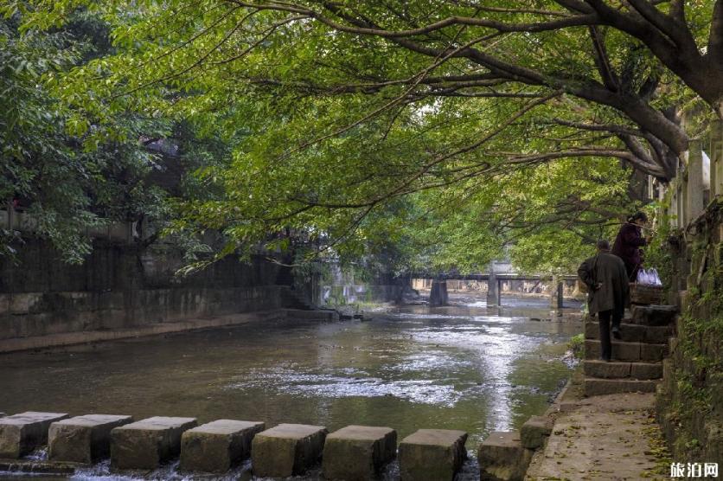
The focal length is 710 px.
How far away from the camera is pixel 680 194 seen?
398 inches

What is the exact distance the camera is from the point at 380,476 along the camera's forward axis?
7.93 meters

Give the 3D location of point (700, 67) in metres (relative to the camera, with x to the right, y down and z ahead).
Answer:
(3.66, -1.88, 7.66)

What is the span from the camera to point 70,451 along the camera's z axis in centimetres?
855

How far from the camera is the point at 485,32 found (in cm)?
959

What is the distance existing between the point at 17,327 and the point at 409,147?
15.8m

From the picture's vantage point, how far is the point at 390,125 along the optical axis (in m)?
10.2

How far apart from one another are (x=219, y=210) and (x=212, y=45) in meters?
2.30

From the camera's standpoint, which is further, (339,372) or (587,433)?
(339,372)

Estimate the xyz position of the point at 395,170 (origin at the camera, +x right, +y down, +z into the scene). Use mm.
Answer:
(518, -1055, 10727)

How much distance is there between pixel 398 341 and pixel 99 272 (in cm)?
1085

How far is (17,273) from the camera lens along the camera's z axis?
2155 centimetres

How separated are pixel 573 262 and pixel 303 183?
69.8 feet

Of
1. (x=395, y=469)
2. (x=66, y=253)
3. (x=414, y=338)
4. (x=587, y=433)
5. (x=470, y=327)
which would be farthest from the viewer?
(x=470, y=327)

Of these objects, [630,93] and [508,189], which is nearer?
[630,93]

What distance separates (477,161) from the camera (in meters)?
12.0

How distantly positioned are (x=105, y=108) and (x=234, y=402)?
580 centimetres

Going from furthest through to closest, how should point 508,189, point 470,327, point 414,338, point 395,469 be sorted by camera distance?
1. point 470,327
2. point 414,338
3. point 508,189
4. point 395,469

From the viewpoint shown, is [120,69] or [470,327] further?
[470,327]

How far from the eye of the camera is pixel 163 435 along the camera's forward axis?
8422 mm

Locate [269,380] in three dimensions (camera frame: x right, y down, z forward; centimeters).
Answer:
(-203, 308, 1561)

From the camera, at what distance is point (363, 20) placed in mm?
8672

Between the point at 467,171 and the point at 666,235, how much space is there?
375 centimetres
